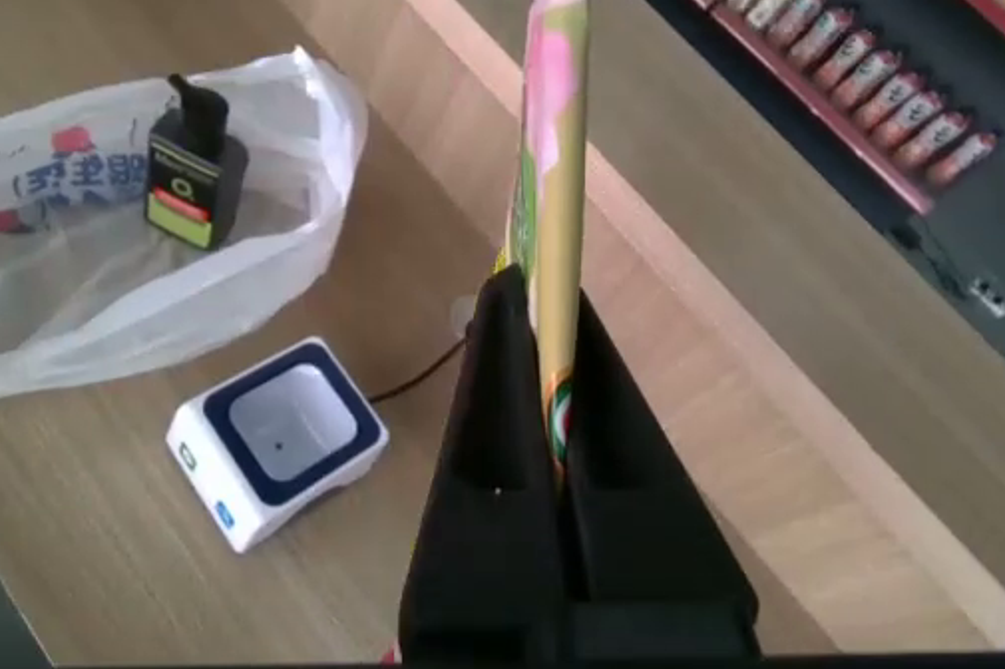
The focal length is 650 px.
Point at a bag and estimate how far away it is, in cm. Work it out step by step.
Position in the image: (16, 287)
Edges: (73, 95), (127, 375)
Apparent span = sqrt((127 - 73)^2 + (375 - 95)^2) = 285 px
Physical span ≈ 20.0 cm
Depth = focal length * physical span / apparent span = 650 * 20.0 / 285 = 45.6 cm
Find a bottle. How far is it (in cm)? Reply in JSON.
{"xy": [198, 154], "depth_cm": 45.2}
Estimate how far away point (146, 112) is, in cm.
47.6
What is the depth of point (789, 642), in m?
0.541
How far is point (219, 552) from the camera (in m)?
0.419
